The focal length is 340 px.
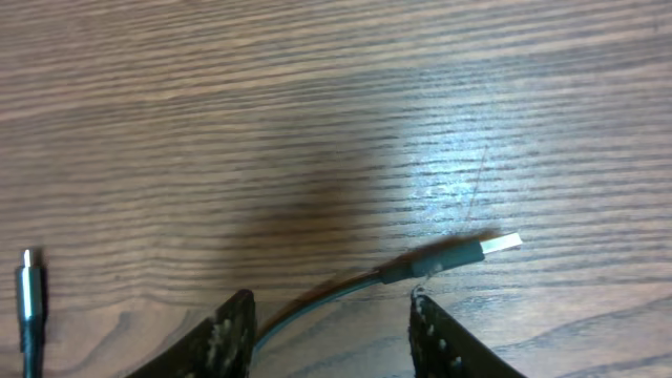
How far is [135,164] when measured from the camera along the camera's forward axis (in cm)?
14.9

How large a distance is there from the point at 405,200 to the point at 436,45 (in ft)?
0.21

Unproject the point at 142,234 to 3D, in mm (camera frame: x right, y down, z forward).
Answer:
(-85, 19, 148)

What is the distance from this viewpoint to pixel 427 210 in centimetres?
13.5

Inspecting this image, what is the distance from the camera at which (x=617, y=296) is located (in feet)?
0.41

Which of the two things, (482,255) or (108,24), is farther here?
(108,24)

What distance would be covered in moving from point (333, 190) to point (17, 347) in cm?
15.9

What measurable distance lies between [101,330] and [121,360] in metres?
0.02

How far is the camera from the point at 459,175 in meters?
0.13

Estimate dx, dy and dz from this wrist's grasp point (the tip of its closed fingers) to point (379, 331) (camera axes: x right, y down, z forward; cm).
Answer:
(1.8, 2.2, 4.0)

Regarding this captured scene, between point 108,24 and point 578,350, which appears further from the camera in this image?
point 108,24

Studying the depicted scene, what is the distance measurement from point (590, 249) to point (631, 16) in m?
0.09

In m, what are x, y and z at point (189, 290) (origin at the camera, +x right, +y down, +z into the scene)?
(-0.063, 0.043, 0.145)

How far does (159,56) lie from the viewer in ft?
0.49

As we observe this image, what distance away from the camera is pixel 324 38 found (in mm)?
141

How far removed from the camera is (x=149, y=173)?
0.486 feet

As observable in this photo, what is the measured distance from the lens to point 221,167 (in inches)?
5.70

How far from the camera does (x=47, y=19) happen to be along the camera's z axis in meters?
0.16

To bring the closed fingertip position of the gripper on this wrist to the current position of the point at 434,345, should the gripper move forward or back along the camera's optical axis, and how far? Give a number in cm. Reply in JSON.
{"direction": "back", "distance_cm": 2.2}

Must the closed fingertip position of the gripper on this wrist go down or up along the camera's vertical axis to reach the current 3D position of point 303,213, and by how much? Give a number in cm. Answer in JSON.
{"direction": "up", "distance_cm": 2.4}

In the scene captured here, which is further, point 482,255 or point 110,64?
point 110,64

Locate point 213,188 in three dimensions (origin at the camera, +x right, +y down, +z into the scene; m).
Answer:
(-0.053, -0.001, 0.145)

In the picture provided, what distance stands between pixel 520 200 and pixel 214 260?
0.413ft

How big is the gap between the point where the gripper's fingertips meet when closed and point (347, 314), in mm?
45

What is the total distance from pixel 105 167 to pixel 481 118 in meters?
0.16
